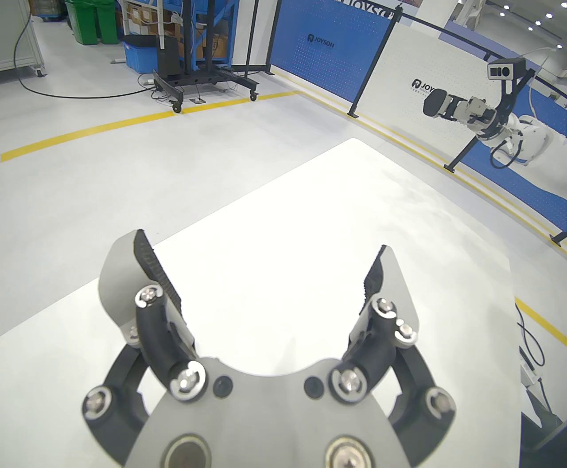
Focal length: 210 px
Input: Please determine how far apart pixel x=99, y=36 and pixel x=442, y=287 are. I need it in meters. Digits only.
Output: 4.55
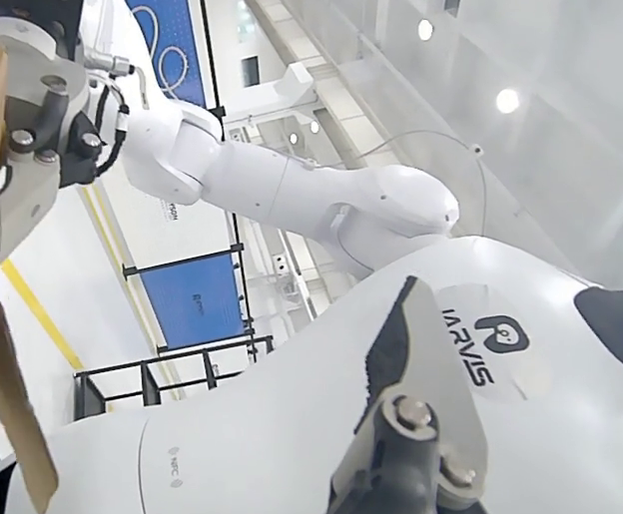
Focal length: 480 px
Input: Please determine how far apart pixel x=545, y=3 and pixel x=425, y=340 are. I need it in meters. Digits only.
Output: 4.69
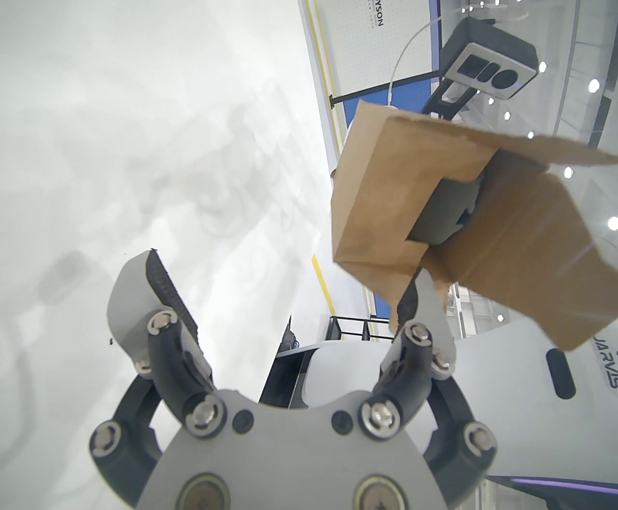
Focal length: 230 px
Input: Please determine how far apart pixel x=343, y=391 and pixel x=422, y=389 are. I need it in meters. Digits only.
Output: 0.47
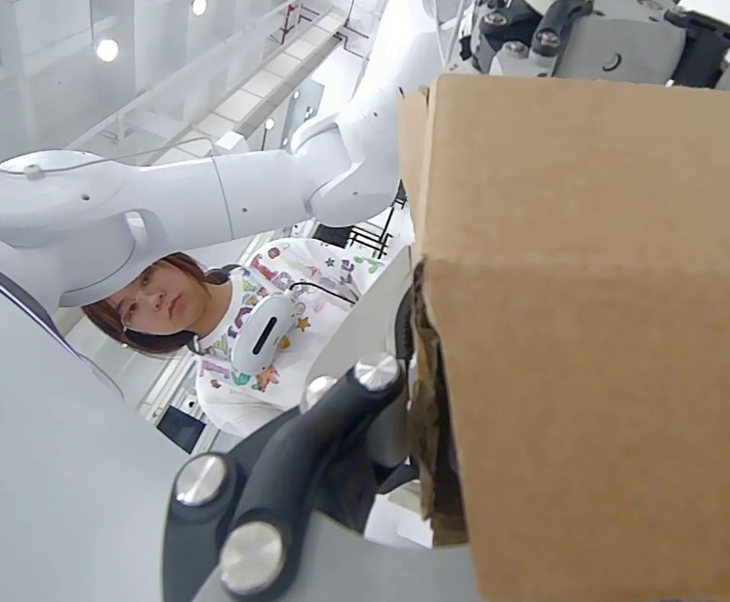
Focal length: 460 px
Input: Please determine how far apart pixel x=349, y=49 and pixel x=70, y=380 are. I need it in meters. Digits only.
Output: 5.95
